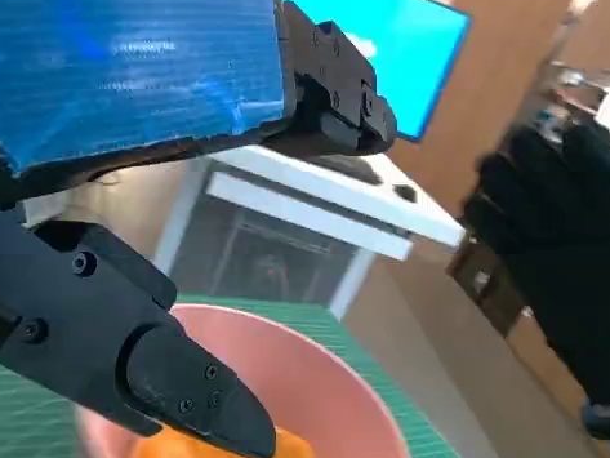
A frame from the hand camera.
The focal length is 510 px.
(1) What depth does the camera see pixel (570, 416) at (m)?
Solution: 2.30 m.
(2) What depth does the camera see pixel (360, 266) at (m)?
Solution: 1.52 m.
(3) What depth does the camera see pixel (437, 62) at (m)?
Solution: 1.30 m.
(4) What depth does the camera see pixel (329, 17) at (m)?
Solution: 1.26 m.
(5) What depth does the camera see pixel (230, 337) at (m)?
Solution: 0.38 m.
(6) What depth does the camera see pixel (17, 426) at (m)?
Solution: 0.31 m.
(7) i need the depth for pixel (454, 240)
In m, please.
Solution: 1.29 m.
